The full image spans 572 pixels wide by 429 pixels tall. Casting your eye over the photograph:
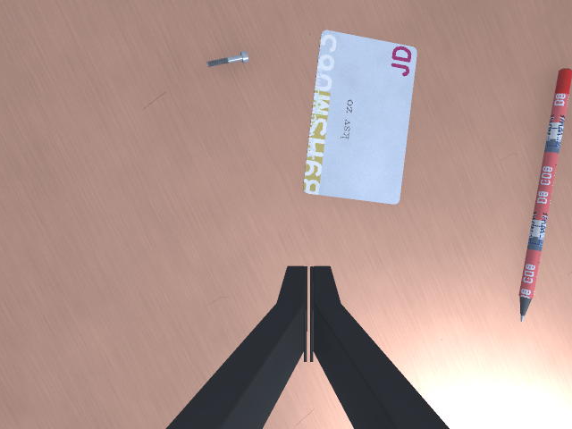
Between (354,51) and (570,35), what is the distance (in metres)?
0.132

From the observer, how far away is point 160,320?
0.843ft

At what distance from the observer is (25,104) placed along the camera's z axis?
0.244 metres

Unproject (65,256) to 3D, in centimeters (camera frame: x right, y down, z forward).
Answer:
(-10.6, 2.0, 24.9)

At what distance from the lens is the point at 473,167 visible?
28.5cm

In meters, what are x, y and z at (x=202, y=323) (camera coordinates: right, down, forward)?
(-0.042, 0.056, 0.261)

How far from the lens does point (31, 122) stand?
9.62 inches

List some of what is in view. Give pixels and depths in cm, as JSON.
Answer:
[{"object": "pen", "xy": [544, 189], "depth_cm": 28.5}, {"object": "bolt", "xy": [230, 59], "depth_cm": 25.5}, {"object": "card", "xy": [359, 118], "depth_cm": 27.1}]

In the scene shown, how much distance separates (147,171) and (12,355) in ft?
0.353

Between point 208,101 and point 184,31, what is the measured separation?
0.118ft

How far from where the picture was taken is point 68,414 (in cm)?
25.1

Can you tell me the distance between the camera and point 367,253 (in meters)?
0.275

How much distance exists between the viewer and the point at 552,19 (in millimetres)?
291

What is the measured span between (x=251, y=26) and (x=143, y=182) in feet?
0.315

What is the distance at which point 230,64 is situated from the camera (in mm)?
260
